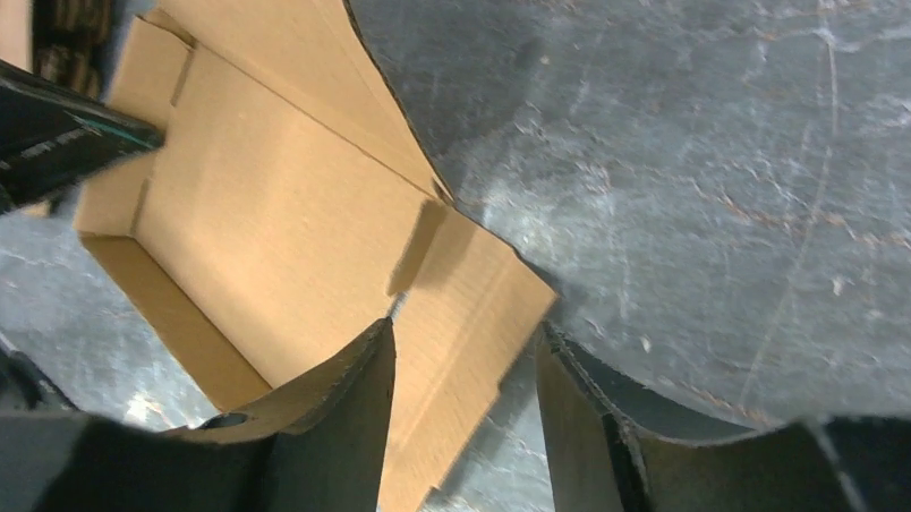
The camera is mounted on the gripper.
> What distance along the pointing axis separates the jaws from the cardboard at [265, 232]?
9.2 cm.
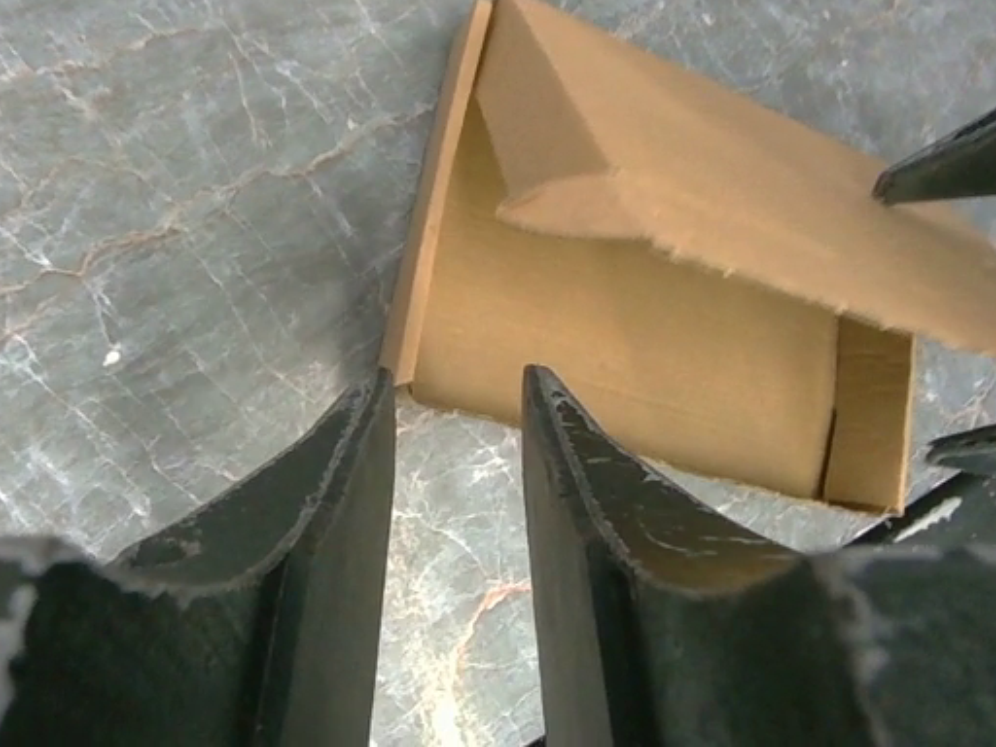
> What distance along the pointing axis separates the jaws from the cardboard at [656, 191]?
4.6 cm.
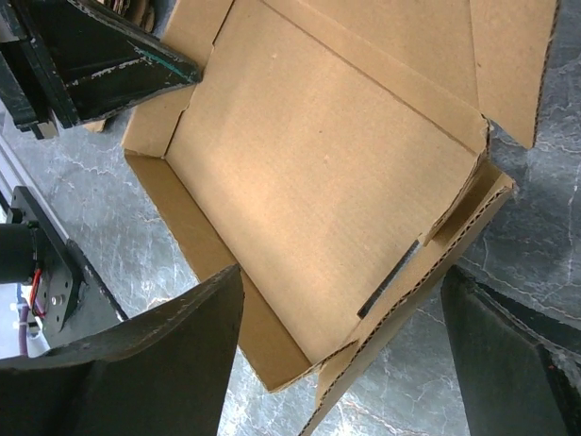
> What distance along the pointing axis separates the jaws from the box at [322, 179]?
6.9 cm.
